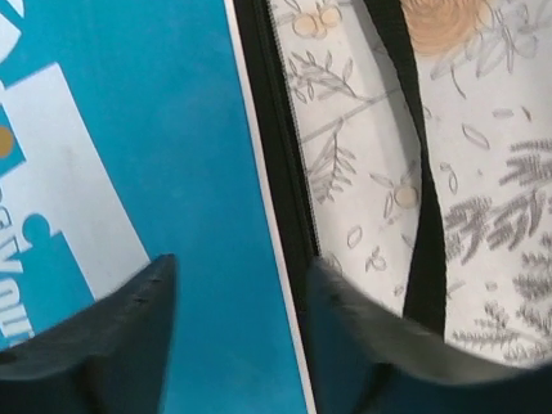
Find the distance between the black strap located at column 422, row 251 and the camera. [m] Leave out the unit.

0.20

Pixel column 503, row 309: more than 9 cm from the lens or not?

yes

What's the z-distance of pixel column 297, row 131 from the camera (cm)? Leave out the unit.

19

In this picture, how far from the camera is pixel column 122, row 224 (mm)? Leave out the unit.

170

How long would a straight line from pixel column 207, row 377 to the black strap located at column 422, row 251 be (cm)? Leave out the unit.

9

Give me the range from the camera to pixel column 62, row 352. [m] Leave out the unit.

0.08

